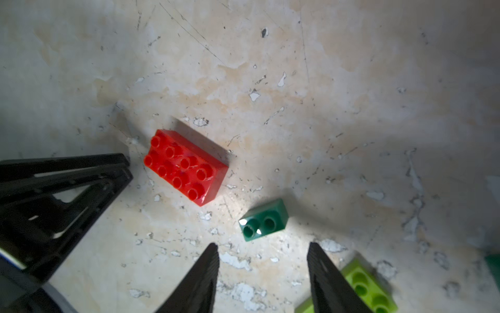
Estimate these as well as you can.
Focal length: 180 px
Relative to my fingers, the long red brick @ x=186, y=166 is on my left.
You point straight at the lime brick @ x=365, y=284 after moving 6.7cm right and 3.0cm down.
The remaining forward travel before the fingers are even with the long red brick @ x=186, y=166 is 5.4cm.
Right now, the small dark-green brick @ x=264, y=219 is 2.4cm from the gripper tips.
